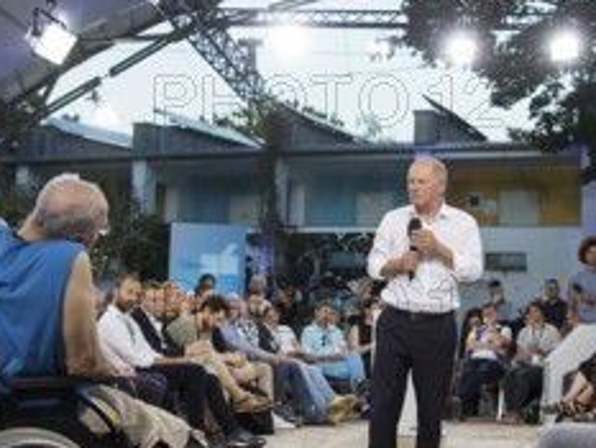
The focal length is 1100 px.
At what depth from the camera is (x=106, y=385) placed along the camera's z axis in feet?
8.87

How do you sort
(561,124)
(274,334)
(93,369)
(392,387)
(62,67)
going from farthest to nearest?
(561,124) → (62,67) → (274,334) → (392,387) → (93,369)

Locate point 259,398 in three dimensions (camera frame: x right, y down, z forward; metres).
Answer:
(-0.25, 1.19, 7.68)

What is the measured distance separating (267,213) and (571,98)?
5.11m

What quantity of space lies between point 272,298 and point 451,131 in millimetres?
5476

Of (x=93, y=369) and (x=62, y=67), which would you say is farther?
(x=62, y=67)

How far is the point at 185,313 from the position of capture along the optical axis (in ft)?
26.6

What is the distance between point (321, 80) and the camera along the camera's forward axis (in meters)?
11.8

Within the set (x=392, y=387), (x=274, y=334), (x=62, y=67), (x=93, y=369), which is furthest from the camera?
(x=62, y=67)

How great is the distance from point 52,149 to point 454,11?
391 inches

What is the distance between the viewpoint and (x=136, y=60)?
1264 centimetres

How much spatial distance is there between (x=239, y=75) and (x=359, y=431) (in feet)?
18.9

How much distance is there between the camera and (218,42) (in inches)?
473

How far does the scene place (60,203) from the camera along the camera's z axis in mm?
2689

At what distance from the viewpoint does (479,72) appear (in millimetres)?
14018

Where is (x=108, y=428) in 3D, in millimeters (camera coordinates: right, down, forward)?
(-428, 465, 2587)

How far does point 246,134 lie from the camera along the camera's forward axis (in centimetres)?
1936

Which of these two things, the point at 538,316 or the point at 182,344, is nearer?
the point at 182,344

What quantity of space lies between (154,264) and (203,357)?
1027 cm

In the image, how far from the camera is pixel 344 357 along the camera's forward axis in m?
10.3

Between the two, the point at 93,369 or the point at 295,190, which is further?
the point at 295,190

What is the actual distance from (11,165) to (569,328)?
12.2 meters

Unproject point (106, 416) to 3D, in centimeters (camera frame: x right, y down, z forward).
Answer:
(-41, 41, 245)
